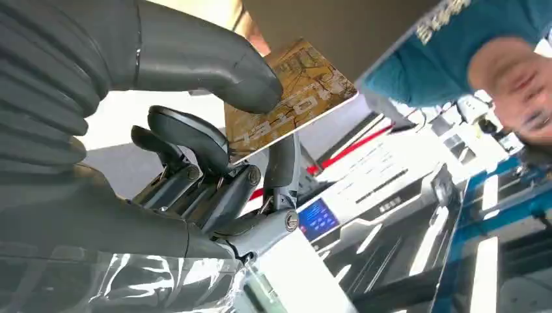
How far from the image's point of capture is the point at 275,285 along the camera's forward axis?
10.618ft

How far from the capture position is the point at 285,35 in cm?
31.1

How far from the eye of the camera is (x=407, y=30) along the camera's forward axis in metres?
0.223

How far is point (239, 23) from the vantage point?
1.529 feet

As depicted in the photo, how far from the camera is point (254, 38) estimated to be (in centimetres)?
46.9

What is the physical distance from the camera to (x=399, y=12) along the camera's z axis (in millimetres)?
227

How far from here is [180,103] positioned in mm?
545

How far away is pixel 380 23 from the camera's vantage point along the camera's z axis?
0.238 m

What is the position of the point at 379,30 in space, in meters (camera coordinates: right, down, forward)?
(0.088, -0.109, 0.238)

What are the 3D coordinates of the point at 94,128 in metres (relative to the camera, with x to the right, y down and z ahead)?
(-0.294, -0.048, 0.451)

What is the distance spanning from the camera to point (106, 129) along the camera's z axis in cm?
47.0
